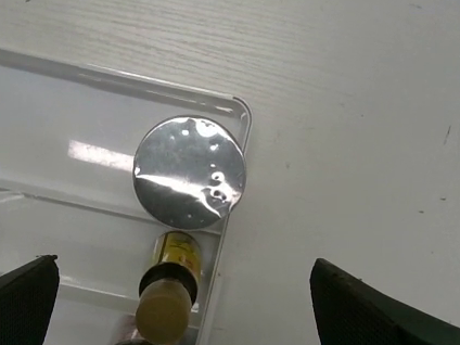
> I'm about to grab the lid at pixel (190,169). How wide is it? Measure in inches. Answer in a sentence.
I'd estimate 2.2 inches.
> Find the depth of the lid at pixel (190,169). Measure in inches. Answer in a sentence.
It's 8.3 inches away.
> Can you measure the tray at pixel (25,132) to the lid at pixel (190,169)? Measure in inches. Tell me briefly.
Approximately 8.1 inches.
